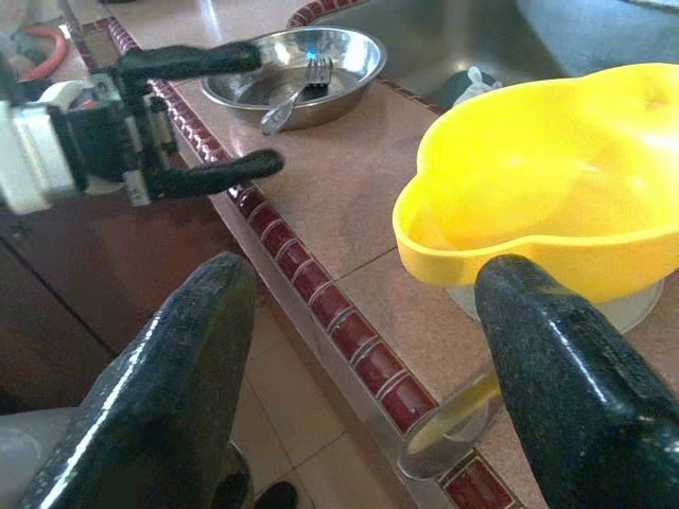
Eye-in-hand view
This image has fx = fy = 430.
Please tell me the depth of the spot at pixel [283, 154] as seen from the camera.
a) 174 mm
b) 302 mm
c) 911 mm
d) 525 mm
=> b) 302 mm
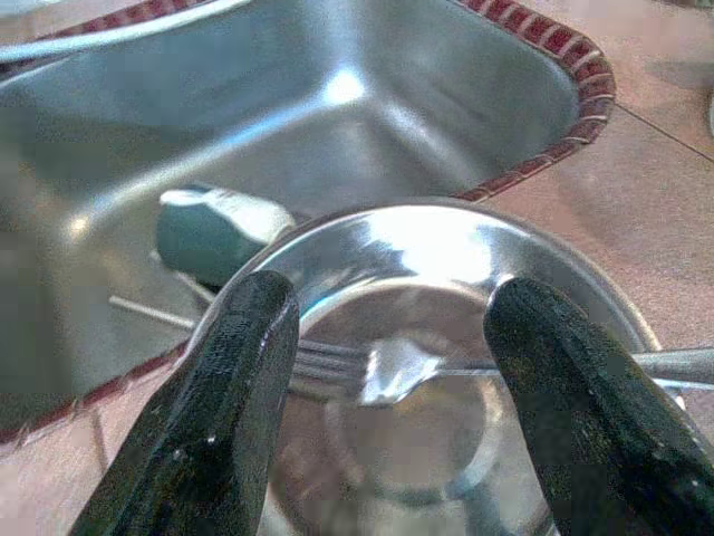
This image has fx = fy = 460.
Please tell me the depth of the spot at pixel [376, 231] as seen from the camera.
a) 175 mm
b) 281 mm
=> a) 175 mm
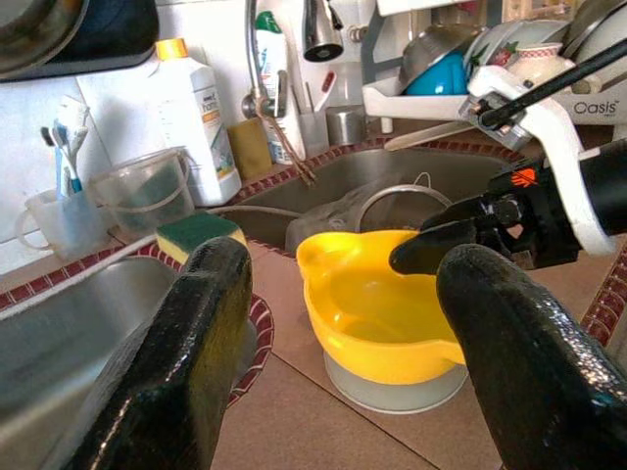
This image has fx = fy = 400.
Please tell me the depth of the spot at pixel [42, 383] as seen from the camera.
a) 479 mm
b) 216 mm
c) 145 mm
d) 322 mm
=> a) 479 mm
